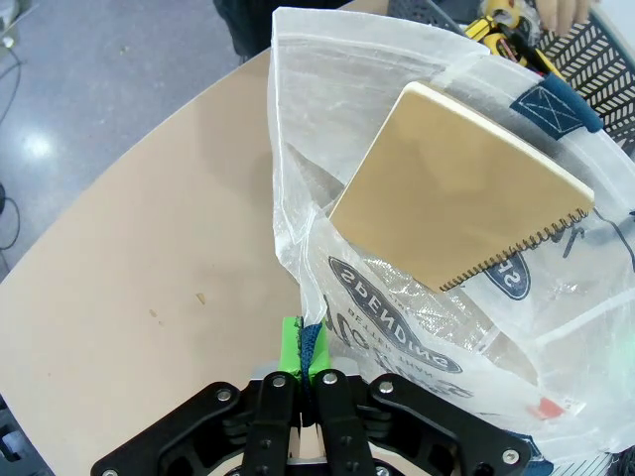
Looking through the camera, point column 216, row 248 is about 0.363 meters away.
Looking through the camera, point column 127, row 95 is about 1.318 meters away.
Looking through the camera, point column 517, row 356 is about 0.309 meters away.
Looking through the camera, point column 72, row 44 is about 1.315 meters away.
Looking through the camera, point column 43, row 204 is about 1.296 meters away.
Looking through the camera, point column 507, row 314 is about 0.304 meters away.
